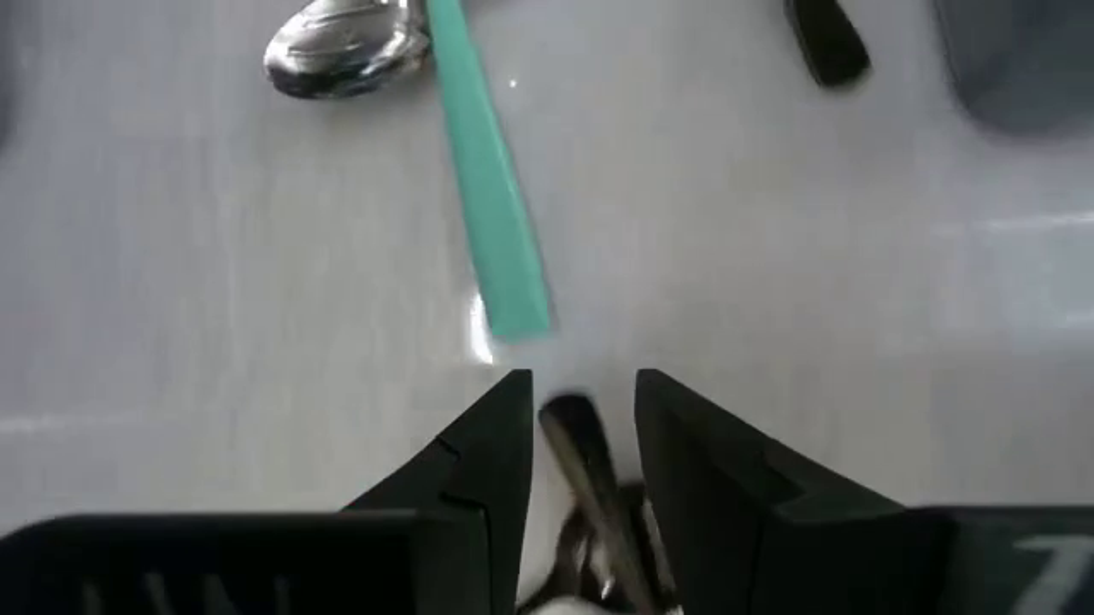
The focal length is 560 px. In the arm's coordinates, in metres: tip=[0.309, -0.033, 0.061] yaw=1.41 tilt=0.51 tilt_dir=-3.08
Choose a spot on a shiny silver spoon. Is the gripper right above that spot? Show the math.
Shiny silver spoon: at (588, 487)
Spot straight below the gripper: (605, 396)
Gap right in the picture ≈ -0.005 m
Gap up in the picture ≈ -0.026 m
Picture right, in the arm's axes = (cos(yaw), sin(yaw)) = (cos(1.41), sin(1.41)) = (0.160, 0.987)
Picture up, in the arm's axes = (-sin(yaw), cos(yaw)) = (-0.987, 0.160)
Move = gap right × picture right + gap up × picture up = -0.005 × (0.160, 0.987) + (-0.026) × (-0.987, 0.160) = (0.025, -0.009) m
New position = tip + move = (0.309, -0.033) + (0.025, -0.009) = (0.334, -0.042) m
Length of the move = √(0.025² + (-0.009)²) = 0.027 m
Lined up (within 0.02 m)? 0.027 ≥ 0.02, so no
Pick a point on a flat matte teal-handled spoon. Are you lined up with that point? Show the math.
Flat matte teal-handled spoon: at (470, 154)
Spot straight below the gripper: (605, 396)
Gap right in the picture ≈ -0.041 m
Gap up in the picture ≈ 0.074 m
Picture right, in the arm's axes = (cos(yaw), sin(yaw)) = (cos(1.41), sin(1.41)) = (0.160, 0.987)
Picture up, in the arm's axes = (-sin(yaw), cos(yaw)) = (-0.987, 0.160)
Move = gap right × picture right + gap up × picture up = -0.041 × (0.160, 0.987) + 0.074 × (-0.987, 0.160) = (-0.080, -0.029) m
New position = tip + move = (0.309, -0.033) + (-0.080, -0.029) = (0.229, -0.062) m
Length of the move = √((-0.080)² + (-0.029)²) = 0.085 m
Lined up (within 0.02 m)? 0.085 ≥ 0.02, so no
